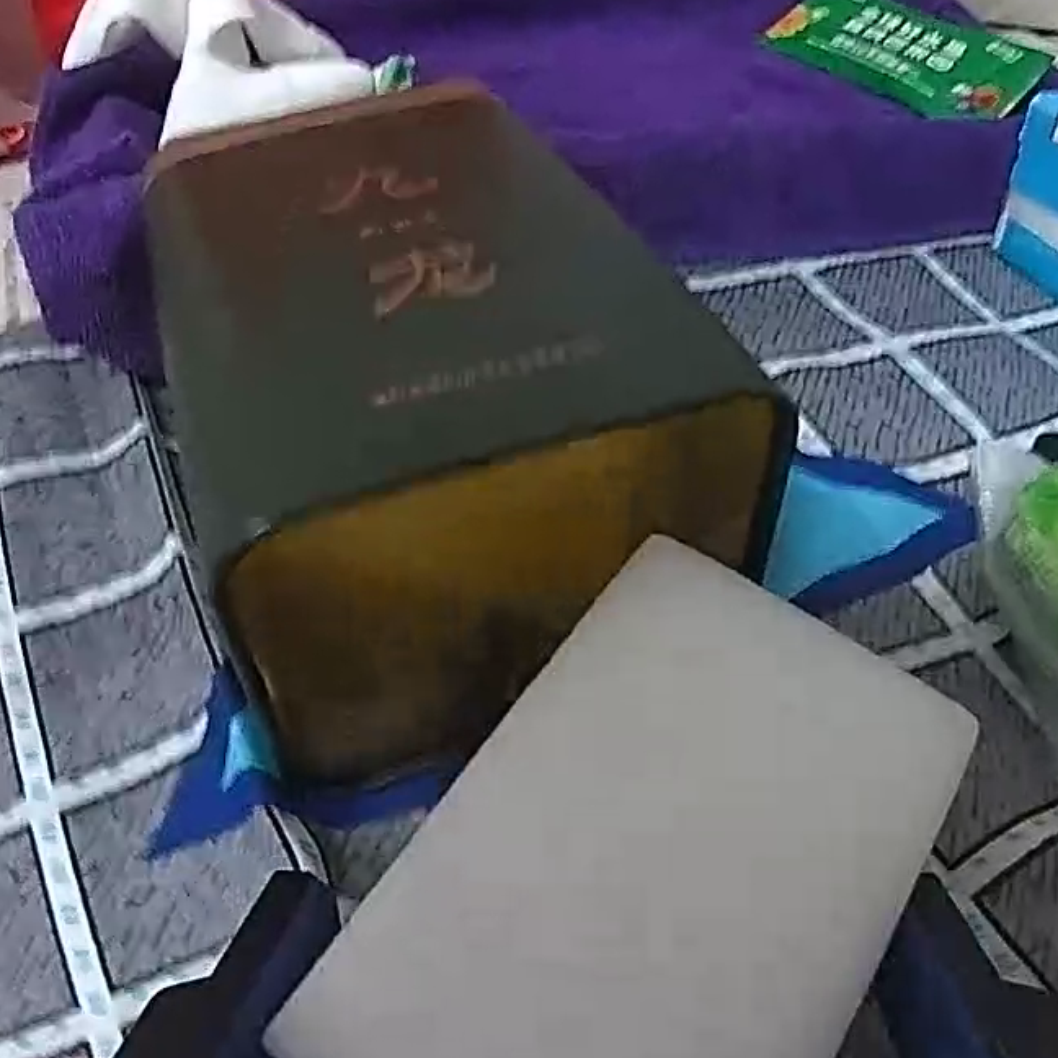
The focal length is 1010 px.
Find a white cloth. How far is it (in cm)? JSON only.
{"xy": [253, 62], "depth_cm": 25.8}
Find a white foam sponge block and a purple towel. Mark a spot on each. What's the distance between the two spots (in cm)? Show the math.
White foam sponge block: at (598, 991), depth ≈ 9.2 cm
Purple towel: at (724, 151), depth ≈ 22.7 cm
Gap across the image ≈ 15.7 cm
Depth gap = 22.7 − 9.2 = 13.5 cm
Straight-line distance = √(gap across the image² + depth gap²) = √(15.7² + 13.5²) = 20.7 cm
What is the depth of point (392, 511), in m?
0.115
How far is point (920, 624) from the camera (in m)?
0.178
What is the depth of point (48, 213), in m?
0.171
